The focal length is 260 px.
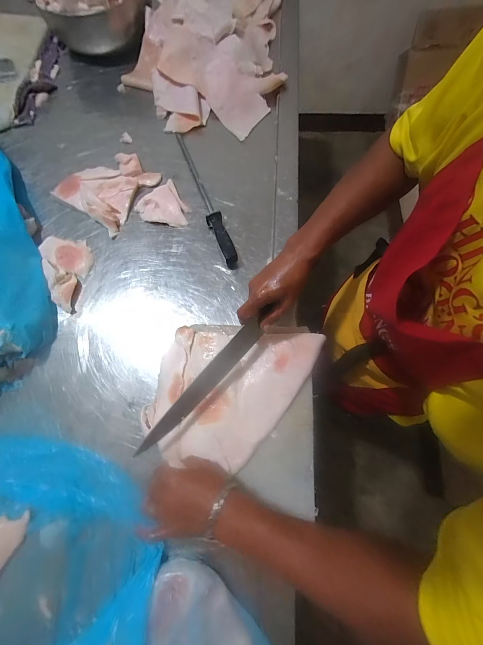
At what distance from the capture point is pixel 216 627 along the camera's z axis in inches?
14.42

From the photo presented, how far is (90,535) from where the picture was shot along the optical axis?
0.407m

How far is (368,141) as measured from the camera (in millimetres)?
1715

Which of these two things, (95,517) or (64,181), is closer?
(95,517)

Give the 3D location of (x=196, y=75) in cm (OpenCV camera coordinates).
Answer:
(-11.2, -61.8, 64.5)

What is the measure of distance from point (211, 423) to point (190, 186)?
20.90 inches

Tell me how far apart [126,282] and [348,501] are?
1.169 metres

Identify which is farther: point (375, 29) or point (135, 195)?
point (375, 29)

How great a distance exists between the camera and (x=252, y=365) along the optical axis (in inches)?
17.88

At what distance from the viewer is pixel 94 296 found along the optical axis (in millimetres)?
531

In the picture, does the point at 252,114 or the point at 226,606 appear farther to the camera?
the point at 252,114

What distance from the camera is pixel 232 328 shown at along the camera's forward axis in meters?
0.489

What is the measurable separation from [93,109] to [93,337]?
0.645 metres

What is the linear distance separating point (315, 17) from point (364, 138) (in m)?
0.780

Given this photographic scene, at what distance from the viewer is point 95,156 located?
2.088ft

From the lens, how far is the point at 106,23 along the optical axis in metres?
0.669

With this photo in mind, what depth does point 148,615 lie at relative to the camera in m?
0.344

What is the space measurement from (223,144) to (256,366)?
57.2 cm

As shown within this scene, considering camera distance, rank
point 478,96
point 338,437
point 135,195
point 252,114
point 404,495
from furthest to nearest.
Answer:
point 338,437
point 404,495
point 252,114
point 135,195
point 478,96

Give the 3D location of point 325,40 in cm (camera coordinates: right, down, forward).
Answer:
(39.9, -133.3, 121.9)

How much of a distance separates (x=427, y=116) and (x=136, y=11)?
867 mm

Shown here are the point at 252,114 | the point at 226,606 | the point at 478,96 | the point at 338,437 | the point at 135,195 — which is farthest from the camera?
the point at 338,437

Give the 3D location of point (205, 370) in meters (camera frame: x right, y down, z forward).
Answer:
(-0.055, 0.072, 0.388)
